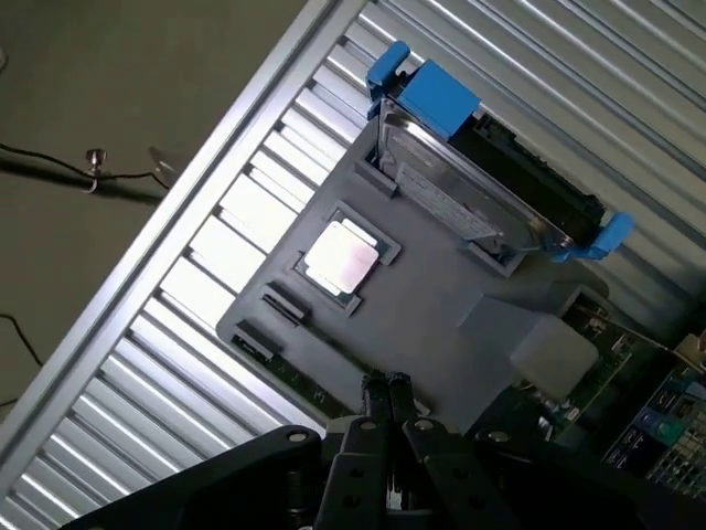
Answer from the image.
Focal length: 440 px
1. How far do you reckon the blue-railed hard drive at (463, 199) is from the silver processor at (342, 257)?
roughly 0.120 m
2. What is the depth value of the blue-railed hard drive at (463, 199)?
roughly 0.205 m
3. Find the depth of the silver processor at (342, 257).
roughly 0.306 m
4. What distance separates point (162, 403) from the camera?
roughly 0.337 m
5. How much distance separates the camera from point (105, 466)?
roughly 0.340 m
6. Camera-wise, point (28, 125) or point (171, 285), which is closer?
point (171, 285)
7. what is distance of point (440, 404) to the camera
roughly 0.317 m
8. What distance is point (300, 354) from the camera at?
roughly 0.322 m
